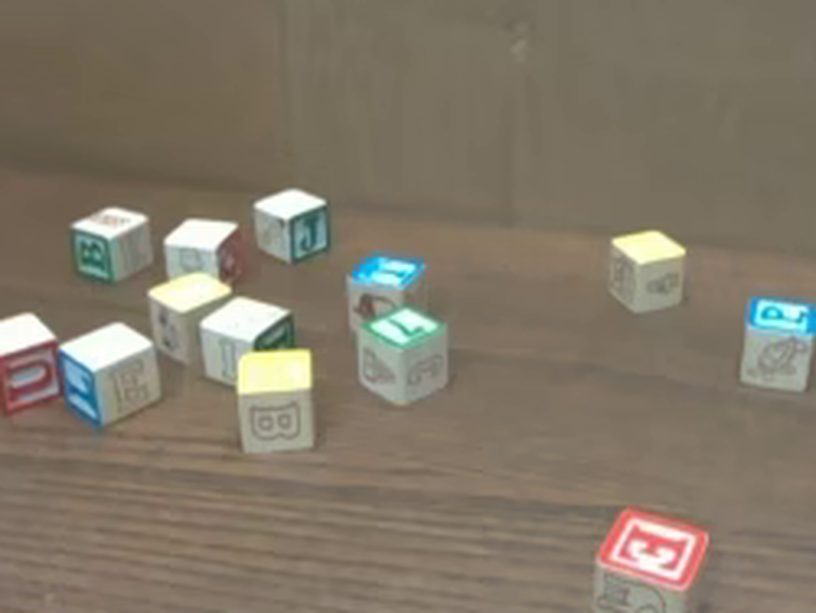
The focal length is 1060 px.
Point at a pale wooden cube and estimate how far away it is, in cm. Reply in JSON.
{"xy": [654, 552], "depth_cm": 33.5}
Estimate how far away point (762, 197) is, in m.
0.61
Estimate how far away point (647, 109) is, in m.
0.61
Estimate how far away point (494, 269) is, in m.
0.60
